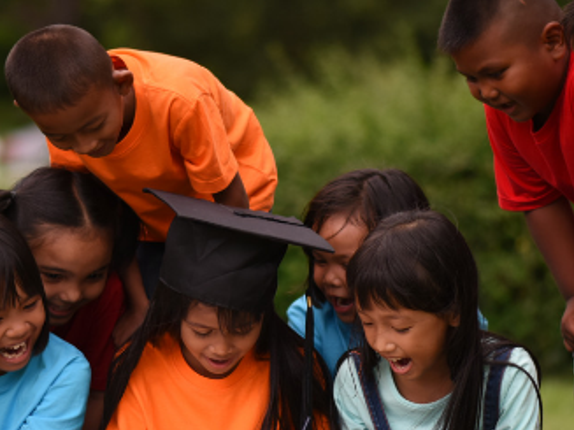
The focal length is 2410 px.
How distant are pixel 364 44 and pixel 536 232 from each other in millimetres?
36970

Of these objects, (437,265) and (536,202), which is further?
(536,202)

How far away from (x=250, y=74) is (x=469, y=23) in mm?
40062

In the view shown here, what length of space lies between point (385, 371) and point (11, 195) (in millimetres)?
1487

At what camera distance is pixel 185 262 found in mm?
6584

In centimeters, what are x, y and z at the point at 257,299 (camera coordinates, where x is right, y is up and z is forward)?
(-8, -23, 658)

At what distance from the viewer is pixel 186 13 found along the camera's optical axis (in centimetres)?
4702

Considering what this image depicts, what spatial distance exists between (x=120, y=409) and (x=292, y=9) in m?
40.5

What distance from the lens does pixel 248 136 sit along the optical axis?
824 centimetres

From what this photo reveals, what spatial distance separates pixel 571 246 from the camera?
768cm

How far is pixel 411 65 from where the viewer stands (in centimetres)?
2132

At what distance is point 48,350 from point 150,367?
0.30m

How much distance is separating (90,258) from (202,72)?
2.69 feet

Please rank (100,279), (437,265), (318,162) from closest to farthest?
1. (437,265)
2. (100,279)
3. (318,162)

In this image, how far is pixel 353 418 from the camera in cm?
670

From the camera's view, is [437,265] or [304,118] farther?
[304,118]

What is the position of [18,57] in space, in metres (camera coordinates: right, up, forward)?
(-0.79, 0.46, 7.04)

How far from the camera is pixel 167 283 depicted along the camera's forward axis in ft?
22.0

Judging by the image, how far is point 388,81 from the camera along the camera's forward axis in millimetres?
21675

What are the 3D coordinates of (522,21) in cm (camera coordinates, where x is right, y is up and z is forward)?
(66, 55, 684)

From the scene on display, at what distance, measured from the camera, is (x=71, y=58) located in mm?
6883

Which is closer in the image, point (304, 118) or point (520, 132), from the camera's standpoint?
point (520, 132)

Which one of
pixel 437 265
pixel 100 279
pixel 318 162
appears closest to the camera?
pixel 437 265
